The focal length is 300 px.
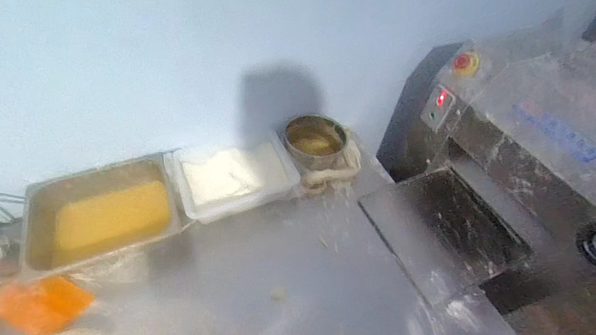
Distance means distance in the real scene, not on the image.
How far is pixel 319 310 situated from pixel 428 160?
566 mm

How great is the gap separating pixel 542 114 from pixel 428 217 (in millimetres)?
377

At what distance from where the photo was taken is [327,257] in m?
0.80

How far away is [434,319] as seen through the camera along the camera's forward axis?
0.72 m

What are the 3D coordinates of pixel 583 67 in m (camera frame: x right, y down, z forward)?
(0.685, -0.240, 0.716)

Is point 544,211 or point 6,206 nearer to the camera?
point 544,211

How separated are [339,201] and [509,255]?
48.4cm

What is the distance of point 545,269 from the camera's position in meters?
0.73

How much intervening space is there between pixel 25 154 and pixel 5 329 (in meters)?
0.41

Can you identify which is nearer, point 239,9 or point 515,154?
point 515,154

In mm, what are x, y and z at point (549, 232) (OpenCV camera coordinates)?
(578, 150, 688)

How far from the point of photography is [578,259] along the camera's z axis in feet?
2.09

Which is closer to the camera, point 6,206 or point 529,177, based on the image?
point 529,177

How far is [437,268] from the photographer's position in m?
0.79

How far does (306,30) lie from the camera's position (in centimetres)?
91.5

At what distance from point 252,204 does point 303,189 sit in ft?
0.53

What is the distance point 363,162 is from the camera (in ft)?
3.33

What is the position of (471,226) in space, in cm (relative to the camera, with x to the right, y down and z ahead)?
(50.6, 17.1, 87.0)

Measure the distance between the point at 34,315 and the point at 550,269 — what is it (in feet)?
3.79

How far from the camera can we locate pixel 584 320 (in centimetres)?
68.9

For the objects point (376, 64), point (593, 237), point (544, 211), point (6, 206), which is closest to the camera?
point (593, 237)

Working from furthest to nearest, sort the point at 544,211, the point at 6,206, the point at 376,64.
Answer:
the point at 376,64, the point at 6,206, the point at 544,211

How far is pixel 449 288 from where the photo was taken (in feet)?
2.51
